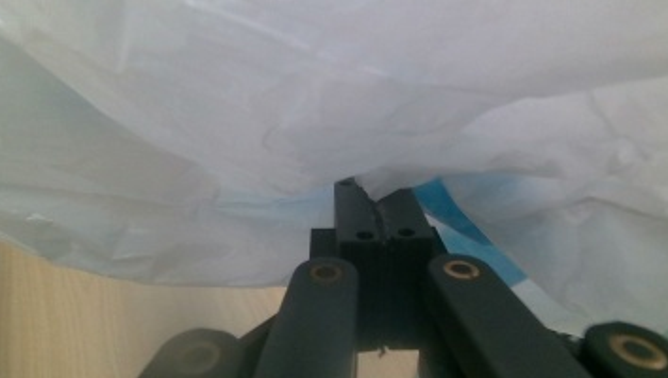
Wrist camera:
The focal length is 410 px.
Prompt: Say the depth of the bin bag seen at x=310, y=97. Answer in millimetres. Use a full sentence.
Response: Seen from the camera, the bin bag seen at x=310, y=97 lies at a depth of 92 millimetres.

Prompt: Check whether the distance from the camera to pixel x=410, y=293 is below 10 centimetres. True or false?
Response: True

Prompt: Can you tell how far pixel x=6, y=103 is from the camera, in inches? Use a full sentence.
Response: From where the picture was taken, pixel x=6, y=103 is about 4.3 inches away.

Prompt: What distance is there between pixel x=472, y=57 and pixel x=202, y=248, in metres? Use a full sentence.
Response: The estimated distance from pixel x=202, y=248 to pixel x=472, y=57 is 0.117 metres.

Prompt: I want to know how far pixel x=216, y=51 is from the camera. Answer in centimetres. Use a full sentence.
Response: Pixel x=216, y=51 appears at a camera distance of 8.9 centimetres.

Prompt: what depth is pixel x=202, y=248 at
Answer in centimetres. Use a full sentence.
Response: In camera coordinates, pixel x=202, y=248 has a depth of 15.5 centimetres.

